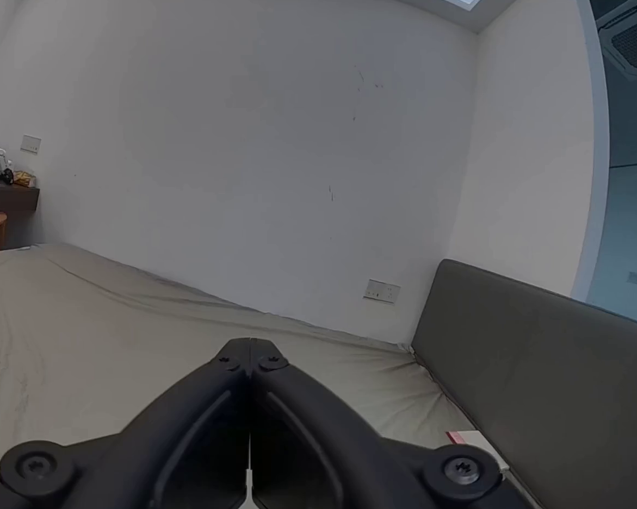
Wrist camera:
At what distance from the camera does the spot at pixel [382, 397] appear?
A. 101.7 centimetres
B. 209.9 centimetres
A. 101.7 centimetres
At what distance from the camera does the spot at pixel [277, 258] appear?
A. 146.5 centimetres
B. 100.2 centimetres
A. 146.5 centimetres
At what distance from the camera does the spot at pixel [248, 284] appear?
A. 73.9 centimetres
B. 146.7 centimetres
B. 146.7 centimetres
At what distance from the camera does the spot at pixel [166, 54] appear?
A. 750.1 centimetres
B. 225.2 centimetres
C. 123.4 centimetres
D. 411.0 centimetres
C. 123.4 centimetres
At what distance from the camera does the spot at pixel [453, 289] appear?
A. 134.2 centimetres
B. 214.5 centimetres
A. 134.2 centimetres
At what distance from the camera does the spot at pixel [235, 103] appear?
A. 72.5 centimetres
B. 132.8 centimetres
B. 132.8 centimetres
